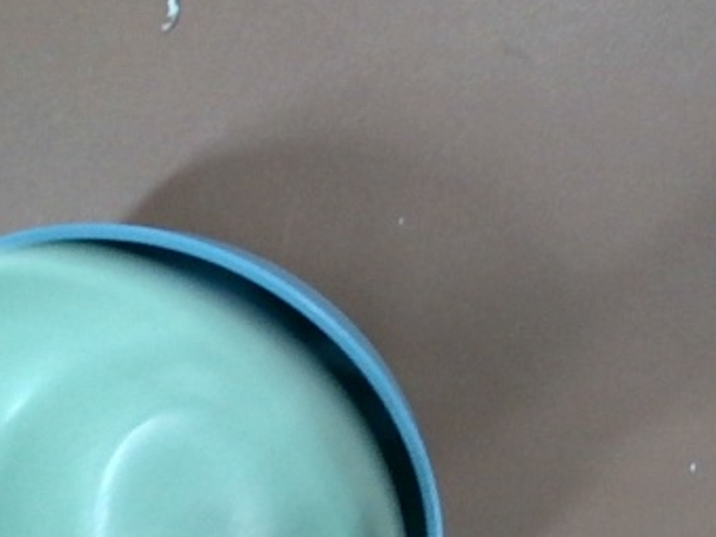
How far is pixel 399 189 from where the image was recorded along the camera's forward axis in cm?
20.3

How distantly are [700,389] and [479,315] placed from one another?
60 mm

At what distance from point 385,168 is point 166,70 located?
0.059 m

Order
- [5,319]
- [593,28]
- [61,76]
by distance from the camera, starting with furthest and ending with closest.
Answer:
[61,76], [593,28], [5,319]

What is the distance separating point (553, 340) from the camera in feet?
0.668

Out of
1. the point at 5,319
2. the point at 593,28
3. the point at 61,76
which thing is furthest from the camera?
the point at 61,76

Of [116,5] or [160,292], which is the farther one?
[116,5]

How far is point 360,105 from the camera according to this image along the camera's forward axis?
0.202m

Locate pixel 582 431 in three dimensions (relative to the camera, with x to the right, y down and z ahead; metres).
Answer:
(0.059, 0.043, 0.206)

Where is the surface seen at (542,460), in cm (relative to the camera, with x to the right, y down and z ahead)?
(4.9, 5.1, 20.9)

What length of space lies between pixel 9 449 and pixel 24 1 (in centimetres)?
10.8

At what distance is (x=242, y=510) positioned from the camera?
200 millimetres

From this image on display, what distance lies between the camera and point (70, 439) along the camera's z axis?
0.199 m

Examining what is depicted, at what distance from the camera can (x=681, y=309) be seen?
19.8 cm

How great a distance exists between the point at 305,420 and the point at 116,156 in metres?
0.087

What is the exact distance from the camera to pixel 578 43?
192mm

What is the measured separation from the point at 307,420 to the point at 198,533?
5.4cm

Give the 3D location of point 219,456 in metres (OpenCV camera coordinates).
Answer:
(-0.033, 0.046, 0.200)

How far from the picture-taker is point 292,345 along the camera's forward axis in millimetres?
192

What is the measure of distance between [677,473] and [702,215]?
68mm

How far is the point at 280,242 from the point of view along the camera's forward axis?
0.689 ft

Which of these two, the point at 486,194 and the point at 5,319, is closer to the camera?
the point at 5,319

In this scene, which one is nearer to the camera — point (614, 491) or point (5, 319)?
point (5, 319)
